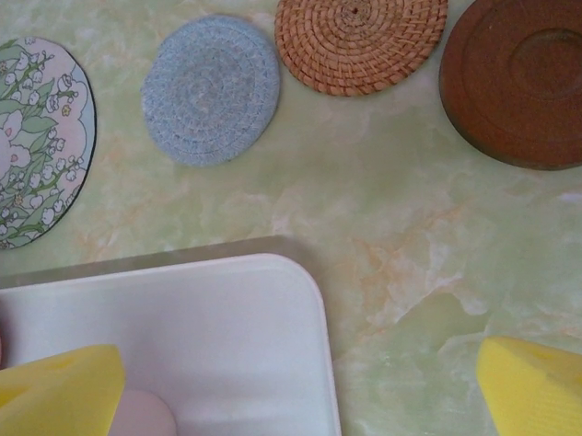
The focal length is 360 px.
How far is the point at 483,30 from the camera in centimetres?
19.8

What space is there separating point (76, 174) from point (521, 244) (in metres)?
0.303

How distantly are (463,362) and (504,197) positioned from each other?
93mm

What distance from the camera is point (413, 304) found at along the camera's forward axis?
0.201 meters

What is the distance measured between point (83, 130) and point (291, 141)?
16.9cm

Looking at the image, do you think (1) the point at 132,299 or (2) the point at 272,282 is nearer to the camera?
(2) the point at 272,282

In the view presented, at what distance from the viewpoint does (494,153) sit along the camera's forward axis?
0.634 feet

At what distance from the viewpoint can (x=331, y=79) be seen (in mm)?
224

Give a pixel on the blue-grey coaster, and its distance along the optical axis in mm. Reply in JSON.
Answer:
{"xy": [212, 88], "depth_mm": 245}

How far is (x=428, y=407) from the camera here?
19.3 cm

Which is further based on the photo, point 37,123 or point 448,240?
point 37,123

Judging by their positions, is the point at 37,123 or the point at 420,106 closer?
the point at 420,106

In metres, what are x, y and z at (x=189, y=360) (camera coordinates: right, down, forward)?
(-0.066, 0.092, 0.230)

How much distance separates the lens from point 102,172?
27.0 cm

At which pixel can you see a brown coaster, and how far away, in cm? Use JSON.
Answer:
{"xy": [520, 79], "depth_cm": 19.2}

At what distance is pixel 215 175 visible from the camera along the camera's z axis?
243 millimetres

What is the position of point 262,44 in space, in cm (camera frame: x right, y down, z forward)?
(-1.9, -11.6, 23.8)

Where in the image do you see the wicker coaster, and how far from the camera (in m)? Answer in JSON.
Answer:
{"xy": [361, 38], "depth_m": 0.221}

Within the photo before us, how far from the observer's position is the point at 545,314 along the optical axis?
18.3cm
